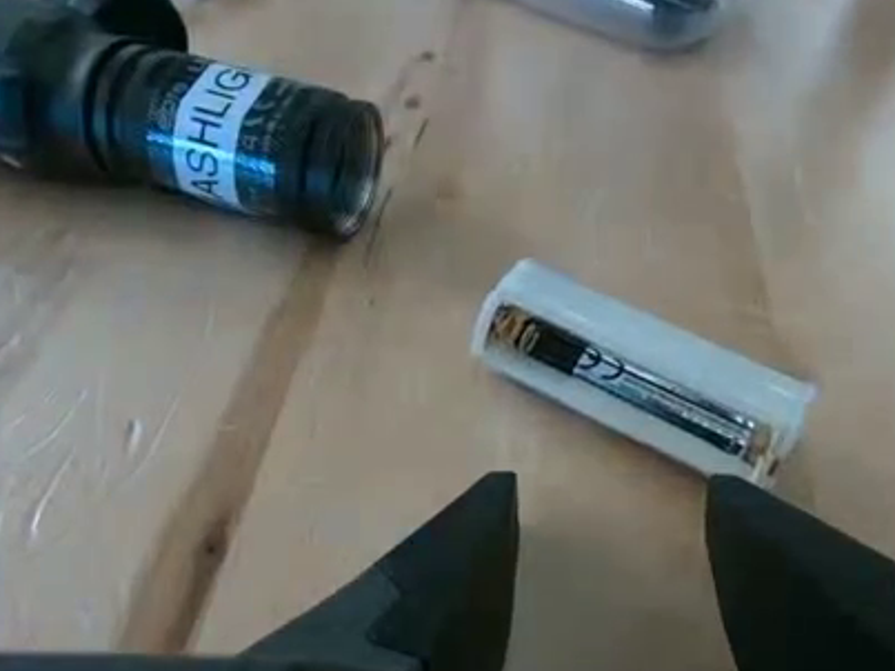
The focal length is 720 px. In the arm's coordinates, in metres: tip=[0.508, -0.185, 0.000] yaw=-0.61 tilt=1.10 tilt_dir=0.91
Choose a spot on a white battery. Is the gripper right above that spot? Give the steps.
White battery: pixel (645, 392)
Where the gripper would land: (603, 524)
Offset right in the image ≈ 0.006 m
Offset up in the image ≈ 0.016 m
Image right, in the arm's axes = (cos(yaw), sin(yaw)) = (cos(-0.61), sin(-0.61)) = (0.820, -0.573)
Image up, in the arm's axes = (-sin(yaw), cos(yaw)) = (0.573, 0.820)
Move = offset right × image right + offset up × image up = 0.006 × (0.820, -0.573) + 0.016 × (0.573, 0.820) = (0.014, 0.010) m
Target = tip + move = (0.508, -0.185) + (0.014, 0.010) = (0.522, -0.175) m
Distance to move = √(0.014² + 0.010²) = 0.017 m
Lined up (within 0.02 m)? 0.017 < 0.02, so yes
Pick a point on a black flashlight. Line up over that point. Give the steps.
Black flashlight: pixel (118, 105)
Where the gripper would land: (603, 524)
Offset right in the image ≈ -0.092 m
Offset up in the image ≈ 0.067 m
Image right, in the arm's axes = (cos(yaw), sin(yaw)) = (cos(-0.61), sin(-0.61)) = (0.820, -0.573)
Image up, in the arm's axes = (-sin(yaw), cos(yaw)) = (0.573, 0.820)
Move = offset right × image right + offset up × image up = -0.092 × (0.820, -0.573) + 0.067 × (0.573, 0.820) = (-0.037, 0.108) m
Target = tip + move = (0.508, -0.185) + (-0.037, 0.108) = (0.471, -0.077) m
Distance to move = √((-0.037)² + 0.108²) = 0.114 m
Lined up to begin with (within 0.02 m)? 0.114 ≥ 0.02, so no
